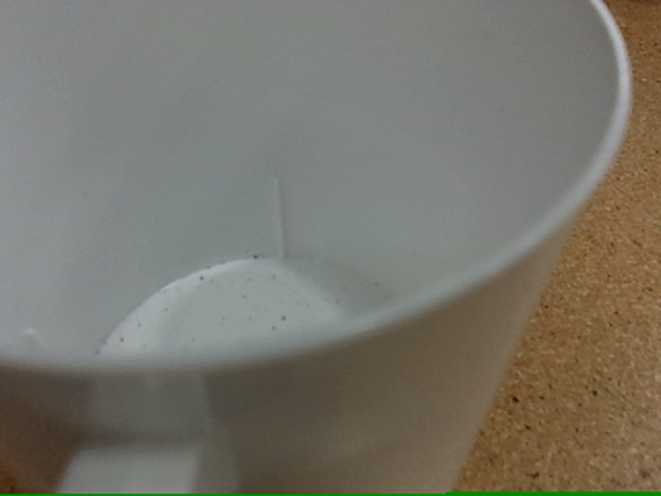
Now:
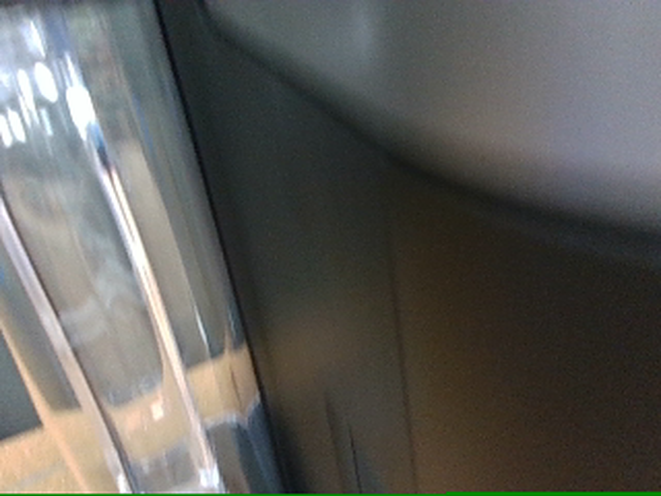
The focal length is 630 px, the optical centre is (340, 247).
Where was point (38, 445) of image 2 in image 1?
out of view
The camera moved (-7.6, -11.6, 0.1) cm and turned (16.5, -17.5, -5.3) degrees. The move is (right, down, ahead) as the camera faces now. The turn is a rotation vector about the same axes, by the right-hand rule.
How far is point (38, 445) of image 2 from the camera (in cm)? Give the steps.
Match in image 1: out of view, so can't triangulate
Depth by eye ≈ 42.7 cm
